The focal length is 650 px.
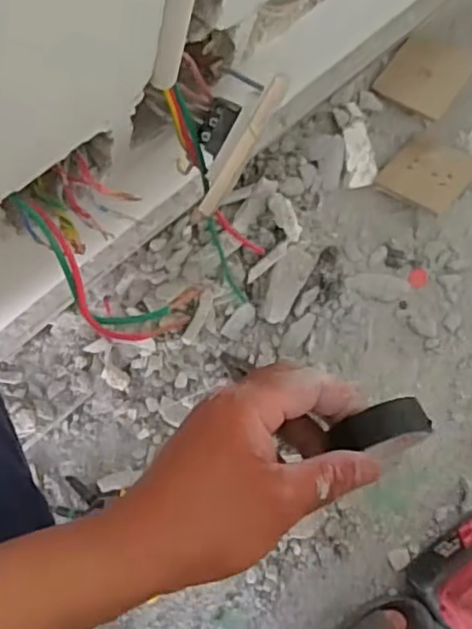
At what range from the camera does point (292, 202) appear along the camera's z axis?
72.0cm

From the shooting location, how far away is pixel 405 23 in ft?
2.33

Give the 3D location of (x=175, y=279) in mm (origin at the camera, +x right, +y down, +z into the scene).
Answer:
(-62, -35, 669)

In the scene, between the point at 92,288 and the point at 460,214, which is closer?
the point at 92,288

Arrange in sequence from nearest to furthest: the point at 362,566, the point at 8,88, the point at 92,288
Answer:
the point at 8,88 < the point at 92,288 < the point at 362,566

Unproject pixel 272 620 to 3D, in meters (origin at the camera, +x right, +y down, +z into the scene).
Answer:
(0.039, 0.330, 0.690)

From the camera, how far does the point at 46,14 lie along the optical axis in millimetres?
447

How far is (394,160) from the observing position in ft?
2.46

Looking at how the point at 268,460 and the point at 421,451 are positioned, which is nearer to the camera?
the point at 268,460

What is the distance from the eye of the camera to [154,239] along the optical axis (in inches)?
26.24

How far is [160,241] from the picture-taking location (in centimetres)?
66.9

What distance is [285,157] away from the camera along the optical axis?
72.6cm

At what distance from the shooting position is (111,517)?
275mm

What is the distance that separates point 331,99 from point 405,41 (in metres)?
0.11

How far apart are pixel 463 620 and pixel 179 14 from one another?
630 millimetres

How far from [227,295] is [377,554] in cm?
33.3

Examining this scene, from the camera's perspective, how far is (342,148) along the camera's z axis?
2.436 feet

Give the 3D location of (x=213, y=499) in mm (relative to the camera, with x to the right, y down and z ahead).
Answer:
(-10, 78, 270)

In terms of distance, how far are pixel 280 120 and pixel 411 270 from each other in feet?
0.77

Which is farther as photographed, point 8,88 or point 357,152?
point 357,152

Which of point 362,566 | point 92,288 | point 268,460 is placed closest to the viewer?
point 268,460

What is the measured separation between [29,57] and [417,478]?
0.58 meters

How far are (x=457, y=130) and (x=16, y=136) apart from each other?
0.53 meters
